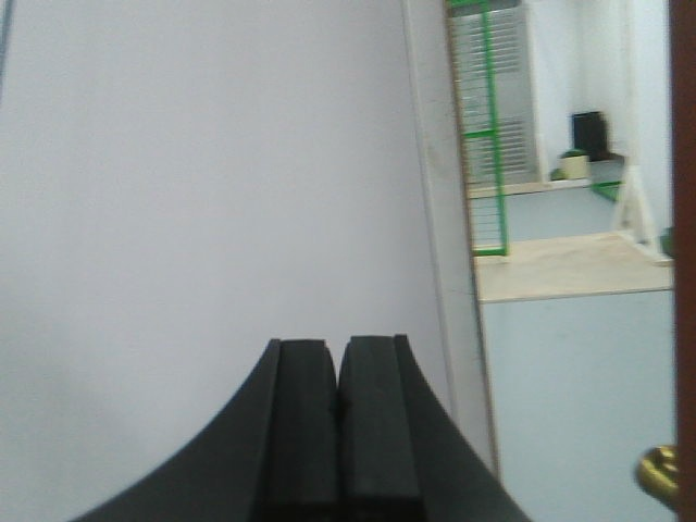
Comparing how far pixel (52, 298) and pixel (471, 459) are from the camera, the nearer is pixel (471, 459).
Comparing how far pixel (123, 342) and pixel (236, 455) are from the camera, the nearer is pixel (236, 455).
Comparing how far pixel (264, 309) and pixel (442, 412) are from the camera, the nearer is pixel (442, 412).
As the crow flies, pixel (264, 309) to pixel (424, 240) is 19.2 centimeters.
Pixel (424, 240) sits 51.8 centimeters from the camera.
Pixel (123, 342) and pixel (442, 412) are 59.4 centimeters apart.
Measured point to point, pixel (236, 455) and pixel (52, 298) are 61.6 centimeters apart.
